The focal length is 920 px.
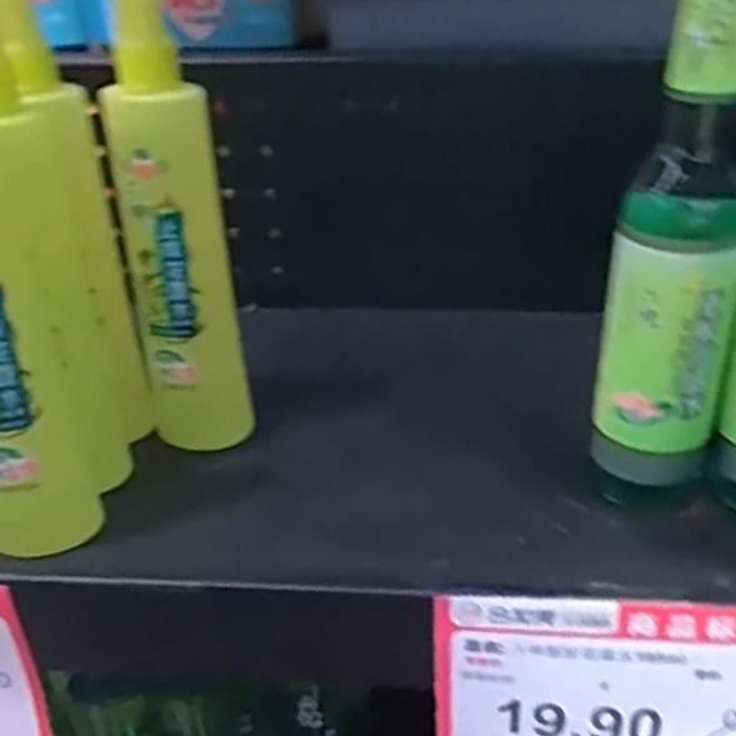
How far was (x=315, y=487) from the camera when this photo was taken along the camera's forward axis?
425 millimetres

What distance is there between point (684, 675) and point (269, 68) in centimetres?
37.7

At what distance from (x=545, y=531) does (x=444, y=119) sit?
259 mm

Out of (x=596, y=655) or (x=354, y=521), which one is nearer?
(x=596, y=655)

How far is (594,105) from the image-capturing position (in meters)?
0.521

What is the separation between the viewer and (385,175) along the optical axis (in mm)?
549

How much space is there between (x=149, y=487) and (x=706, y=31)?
11.91 inches

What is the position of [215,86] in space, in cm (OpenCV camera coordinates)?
(-8.5, -15.8, 52.6)

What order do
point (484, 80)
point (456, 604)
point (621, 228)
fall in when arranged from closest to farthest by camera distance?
point (456, 604) < point (621, 228) < point (484, 80)

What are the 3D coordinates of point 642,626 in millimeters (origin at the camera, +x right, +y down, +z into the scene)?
(98, 92, 320)

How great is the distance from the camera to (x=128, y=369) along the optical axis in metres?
0.453

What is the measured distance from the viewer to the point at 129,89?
38.4 centimetres

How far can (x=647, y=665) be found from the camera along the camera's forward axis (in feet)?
1.069

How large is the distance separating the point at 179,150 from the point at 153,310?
0.075 m

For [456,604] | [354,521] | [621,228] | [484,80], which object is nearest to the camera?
[456,604]

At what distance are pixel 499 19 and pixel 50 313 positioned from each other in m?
0.324

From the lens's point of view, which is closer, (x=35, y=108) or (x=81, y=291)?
(x=35, y=108)

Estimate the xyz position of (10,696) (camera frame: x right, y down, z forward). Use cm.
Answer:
(-14.6, 13.4, 37.4)

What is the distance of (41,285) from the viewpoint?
0.373 meters

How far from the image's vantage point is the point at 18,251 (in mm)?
349

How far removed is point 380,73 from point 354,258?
0.368ft

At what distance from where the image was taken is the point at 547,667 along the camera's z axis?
332mm

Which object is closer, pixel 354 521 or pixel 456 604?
pixel 456 604
